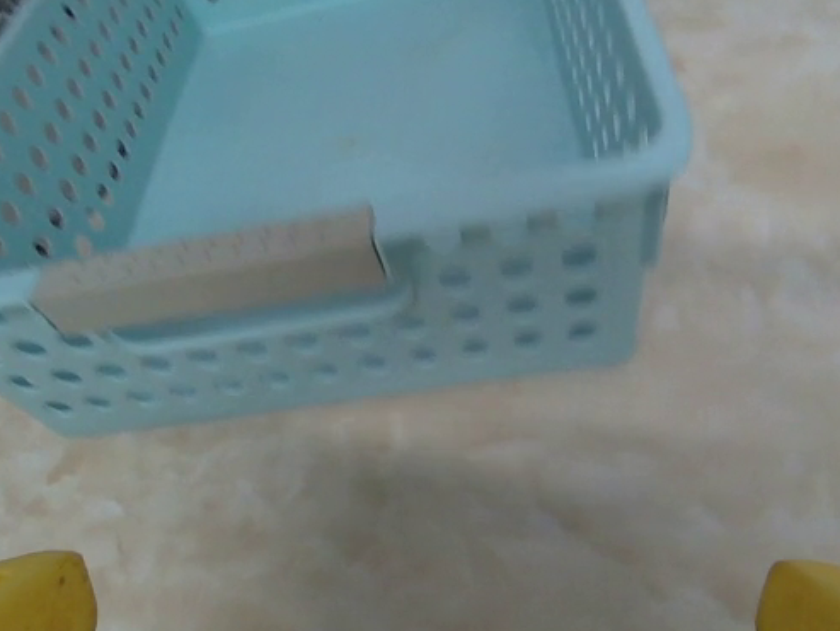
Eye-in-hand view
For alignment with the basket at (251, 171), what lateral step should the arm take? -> Left 76 millimetres
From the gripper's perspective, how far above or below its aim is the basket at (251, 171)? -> Up 12 millimetres
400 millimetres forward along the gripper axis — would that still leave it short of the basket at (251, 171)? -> No
